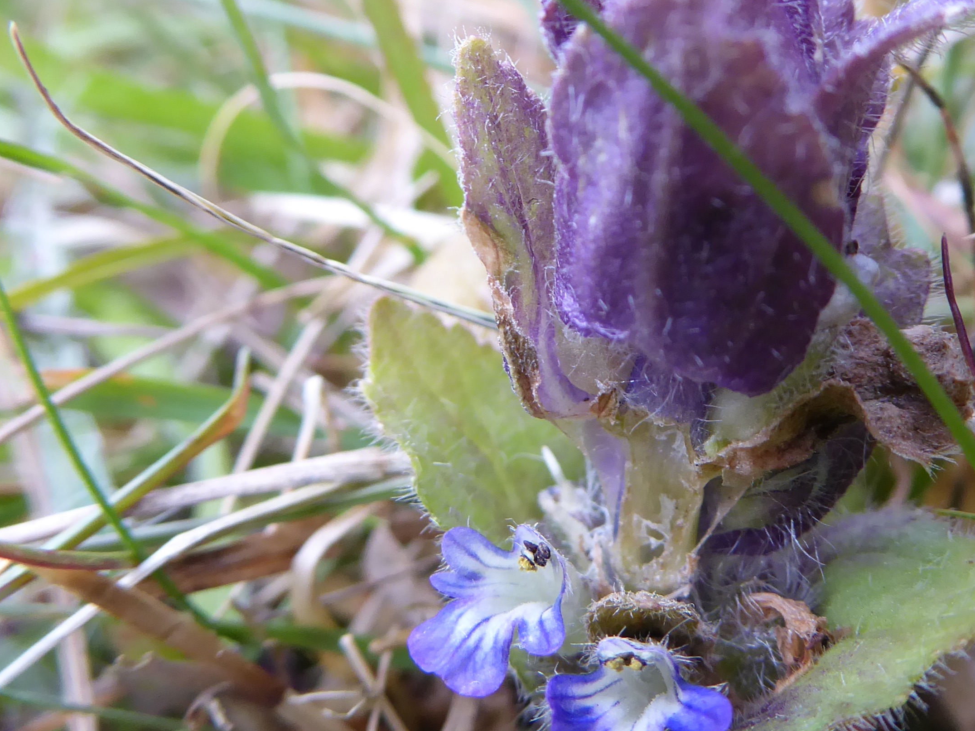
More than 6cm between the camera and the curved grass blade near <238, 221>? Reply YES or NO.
YES.
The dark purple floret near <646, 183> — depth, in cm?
5.3cm or so.
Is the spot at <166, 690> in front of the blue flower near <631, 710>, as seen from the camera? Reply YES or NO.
NO.
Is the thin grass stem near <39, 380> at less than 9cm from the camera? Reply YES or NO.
YES.
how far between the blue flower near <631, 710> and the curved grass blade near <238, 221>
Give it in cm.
3.7cm or so.
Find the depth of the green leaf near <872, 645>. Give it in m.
Its depth is about 0.058m.
